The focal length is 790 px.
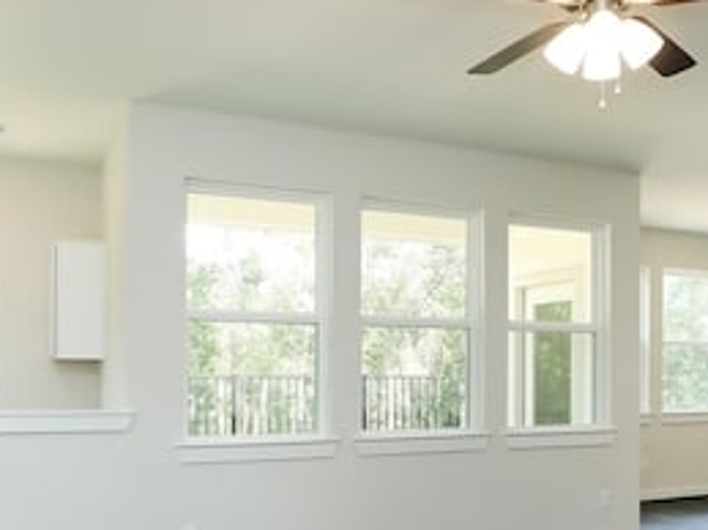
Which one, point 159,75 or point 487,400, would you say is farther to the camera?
point 487,400

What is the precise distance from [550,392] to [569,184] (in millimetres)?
1444

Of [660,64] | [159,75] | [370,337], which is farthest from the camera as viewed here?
[370,337]

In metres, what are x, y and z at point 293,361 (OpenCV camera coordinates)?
(-0.35, 0.59, 4.71)

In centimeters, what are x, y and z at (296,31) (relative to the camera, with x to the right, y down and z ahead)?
(-23, -95, 348)

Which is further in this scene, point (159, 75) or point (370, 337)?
point (370, 337)

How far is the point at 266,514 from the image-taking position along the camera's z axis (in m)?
4.41

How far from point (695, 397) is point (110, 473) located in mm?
6049

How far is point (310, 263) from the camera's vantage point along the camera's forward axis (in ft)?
15.8

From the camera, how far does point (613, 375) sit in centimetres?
547

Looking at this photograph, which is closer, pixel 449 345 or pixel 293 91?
pixel 293 91

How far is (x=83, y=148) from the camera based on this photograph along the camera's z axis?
17.6 ft

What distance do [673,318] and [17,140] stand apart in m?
6.10

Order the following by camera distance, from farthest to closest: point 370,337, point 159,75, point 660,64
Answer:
point 370,337 → point 159,75 → point 660,64

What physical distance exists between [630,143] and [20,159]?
400cm

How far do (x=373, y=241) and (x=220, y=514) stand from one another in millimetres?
1882

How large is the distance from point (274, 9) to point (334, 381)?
2.19 meters

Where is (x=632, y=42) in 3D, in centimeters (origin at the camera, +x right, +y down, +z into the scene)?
(88, -69, 256)

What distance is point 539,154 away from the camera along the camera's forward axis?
530cm

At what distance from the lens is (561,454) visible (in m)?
5.24

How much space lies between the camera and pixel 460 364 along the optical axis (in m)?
5.12

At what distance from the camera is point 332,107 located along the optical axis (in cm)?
444

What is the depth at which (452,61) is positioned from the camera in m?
3.73
